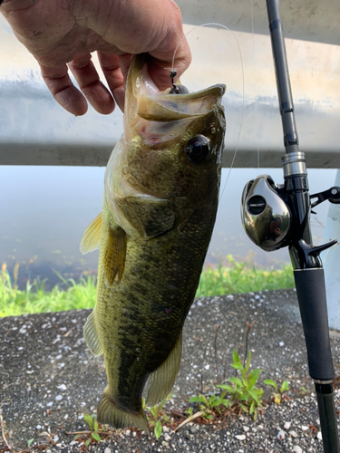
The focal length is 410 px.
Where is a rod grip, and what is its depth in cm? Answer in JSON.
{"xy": [315, 321], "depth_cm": 37.1}
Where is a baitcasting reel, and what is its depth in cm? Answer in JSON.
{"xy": [266, 214], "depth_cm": 36.4}
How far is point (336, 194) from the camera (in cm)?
38.8
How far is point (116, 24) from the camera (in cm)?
33.0
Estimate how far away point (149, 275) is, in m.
0.367
